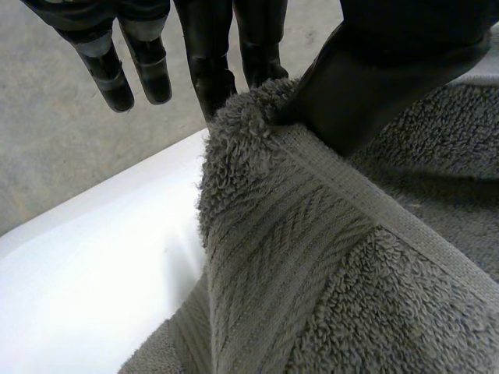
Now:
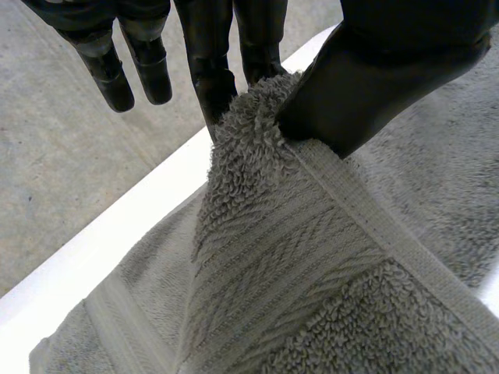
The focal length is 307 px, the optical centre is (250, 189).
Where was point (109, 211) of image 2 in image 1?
[191, 139]
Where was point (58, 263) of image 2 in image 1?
[140, 172]
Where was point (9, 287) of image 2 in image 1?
[100, 180]
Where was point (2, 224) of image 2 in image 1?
[105, 125]
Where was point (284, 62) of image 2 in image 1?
hidden
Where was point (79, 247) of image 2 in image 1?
[160, 164]
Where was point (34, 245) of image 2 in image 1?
[124, 151]
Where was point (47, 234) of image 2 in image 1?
[136, 144]
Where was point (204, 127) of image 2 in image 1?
hidden
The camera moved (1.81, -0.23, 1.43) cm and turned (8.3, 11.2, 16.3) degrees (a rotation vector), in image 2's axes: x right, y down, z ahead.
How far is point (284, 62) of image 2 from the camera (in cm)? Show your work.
Match in image 1: hidden, so can't triangulate
Depth by eye ≈ 83.8 cm
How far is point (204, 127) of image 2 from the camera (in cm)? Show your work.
Match in image 1: hidden, so can't triangulate
Depth by eye ≈ 71.5 cm
